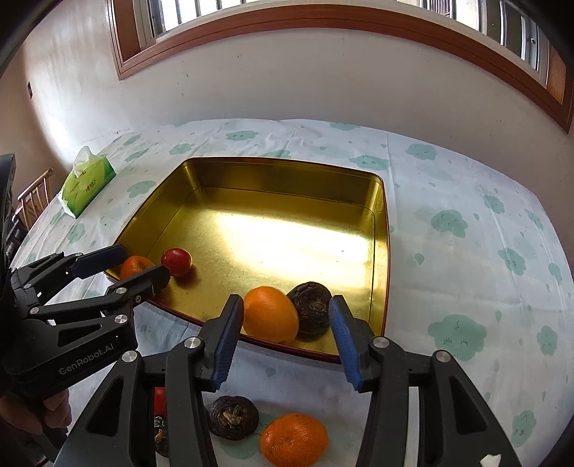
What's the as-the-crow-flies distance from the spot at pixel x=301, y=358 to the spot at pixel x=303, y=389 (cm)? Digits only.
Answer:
2.5
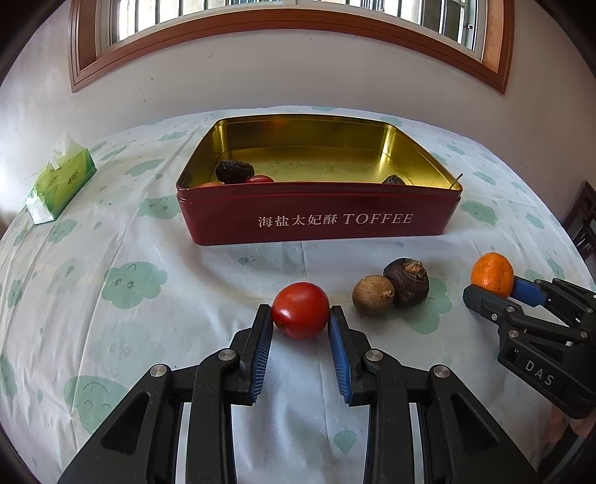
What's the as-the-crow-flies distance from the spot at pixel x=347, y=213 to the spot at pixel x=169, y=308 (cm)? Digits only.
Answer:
14.1
